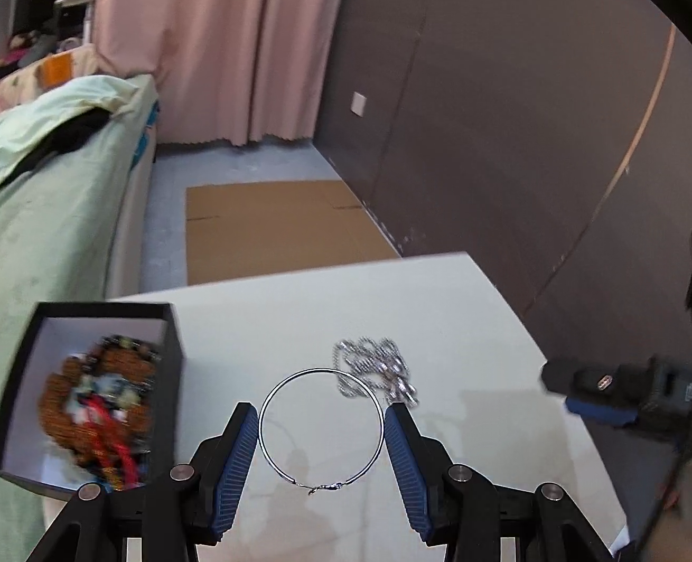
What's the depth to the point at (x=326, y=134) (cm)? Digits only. 150.3
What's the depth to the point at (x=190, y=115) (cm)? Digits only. 123.5
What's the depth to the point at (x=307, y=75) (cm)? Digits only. 130.7
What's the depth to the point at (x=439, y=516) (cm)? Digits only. 5.5
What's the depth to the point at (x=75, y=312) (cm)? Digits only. 15.2
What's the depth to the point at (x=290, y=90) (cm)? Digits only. 132.9
